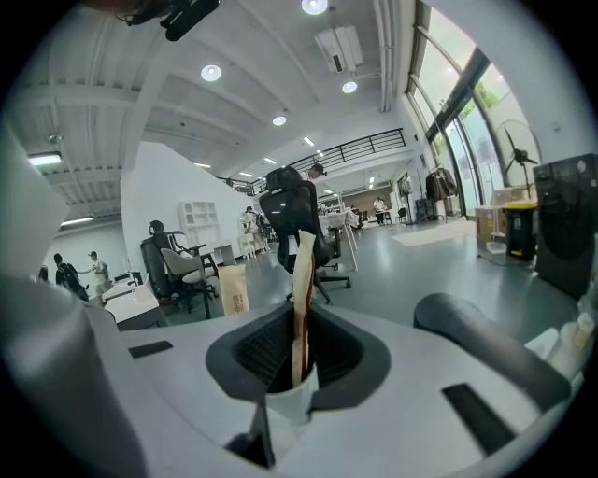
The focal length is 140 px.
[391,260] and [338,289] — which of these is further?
[391,260]

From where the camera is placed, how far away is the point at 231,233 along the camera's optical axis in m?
4.18

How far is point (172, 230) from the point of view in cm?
256.9

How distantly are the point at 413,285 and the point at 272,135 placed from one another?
290.89 inches

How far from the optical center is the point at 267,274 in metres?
2.30

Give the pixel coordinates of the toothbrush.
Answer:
(304, 272)

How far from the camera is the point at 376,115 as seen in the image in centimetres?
399.0

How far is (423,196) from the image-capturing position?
3.45 m

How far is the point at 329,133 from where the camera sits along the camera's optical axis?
500.7 cm

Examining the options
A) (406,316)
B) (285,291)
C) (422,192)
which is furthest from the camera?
(422,192)

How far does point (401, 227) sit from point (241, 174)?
818.5 centimetres

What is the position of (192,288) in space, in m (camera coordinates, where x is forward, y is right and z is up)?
(1.558, -1.430, -0.690)

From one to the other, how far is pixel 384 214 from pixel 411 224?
2.34 metres

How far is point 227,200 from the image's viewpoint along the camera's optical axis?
13.853 ft

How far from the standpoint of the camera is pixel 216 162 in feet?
23.11

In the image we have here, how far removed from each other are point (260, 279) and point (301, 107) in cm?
678.7

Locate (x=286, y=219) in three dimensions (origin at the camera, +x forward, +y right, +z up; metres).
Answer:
(1.068, -0.098, 0.134)

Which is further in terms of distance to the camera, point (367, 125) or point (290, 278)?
point (367, 125)

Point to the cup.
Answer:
(285,404)
